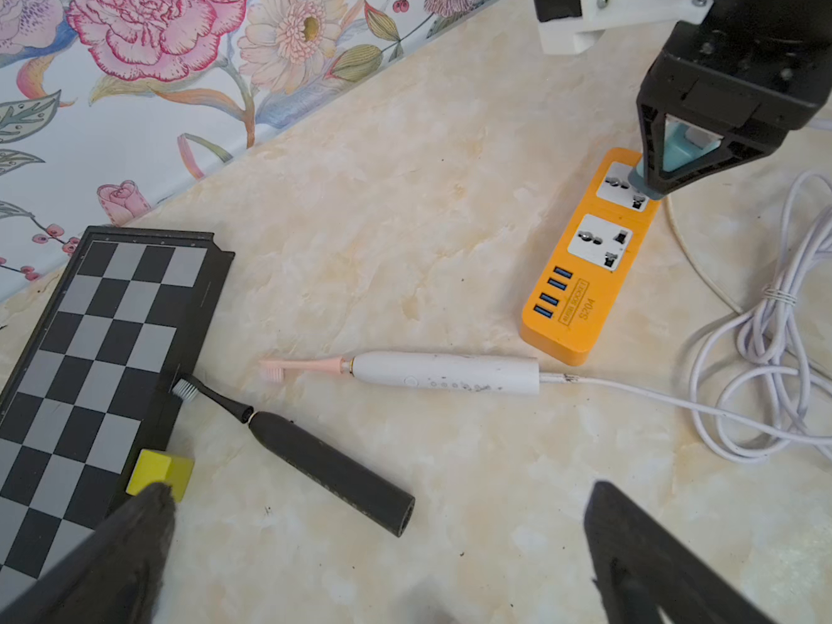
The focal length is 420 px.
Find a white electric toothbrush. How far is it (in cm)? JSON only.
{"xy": [442, 373], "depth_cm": 30.2}
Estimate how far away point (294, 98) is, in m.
0.489
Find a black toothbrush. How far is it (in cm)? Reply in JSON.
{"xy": [325, 469], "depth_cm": 29.1}
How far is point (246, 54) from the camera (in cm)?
43.0
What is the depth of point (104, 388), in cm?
34.7
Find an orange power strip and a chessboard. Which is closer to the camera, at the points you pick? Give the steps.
Orange power strip: pixel (591, 266), depth ≈ 29.2 cm
Chessboard: pixel (58, 409), depth ≈ 34.9 cm
Depths: 29.2 < 34.9
Closer to the camera: orange power strip
